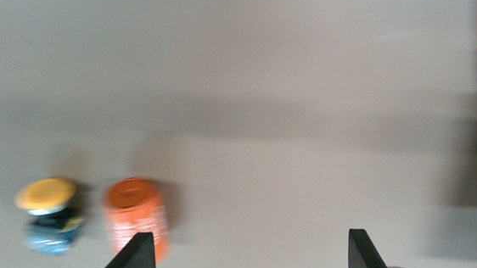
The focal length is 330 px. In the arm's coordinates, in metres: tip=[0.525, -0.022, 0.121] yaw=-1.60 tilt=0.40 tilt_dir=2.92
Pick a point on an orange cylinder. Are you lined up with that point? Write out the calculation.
Orange cylinder: pixel (137, 217)
Going straight down, the gripper lands at: (273, 117)
Gap right in the picture ≈ -0.121 m
Gap up in the picture ≈ -0.083 m
Picture right, in the arm's axes = (cos(yaw), sin(yaw)) = (cos(-1.60), sin(-1.60)) = (-0.029, -1.000)
Picture up, in the arm's axes = (-sin(yaw), cos(yaw)) = (1.000, -0.029)
Move = gap right × picture right + gap up × picture up = -0.121 × (-0.029, -1.000) + (-0.083) × (1.000, -0.029) = (-0.079, 0.123) m
Goal = tip + move = (0.525, -0.022) + (-0.079, 0.123) = (0.446, 0.101) m
Length of the move = √((-0.079)² + 0.123²) = 0.146 m
Lined up (within 0.02 m)? 0.146 ≥ 0.02, so no
